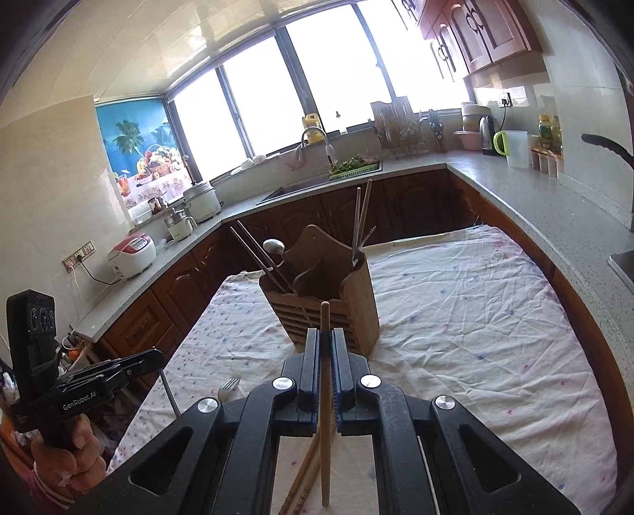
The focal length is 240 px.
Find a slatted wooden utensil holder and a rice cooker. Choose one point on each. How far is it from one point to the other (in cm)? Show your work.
Slatted wooden utensil holder: pixel (316, 265), depth ≈ 34.3 cm
Rice cooker: pixel (133, 254), depth ≈ 104.2 cm
Offset in the image plane ≈ 102.9 cm
Depth offset = 104.2 - 34.3 = 69.9 cm
Total distance = √(offset in the image plane² + depth offset²) = √(102.9² + 69.9²) = 124.4 cm
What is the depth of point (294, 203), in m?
1.357
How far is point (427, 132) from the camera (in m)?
1.281
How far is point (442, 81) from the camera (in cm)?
116.8
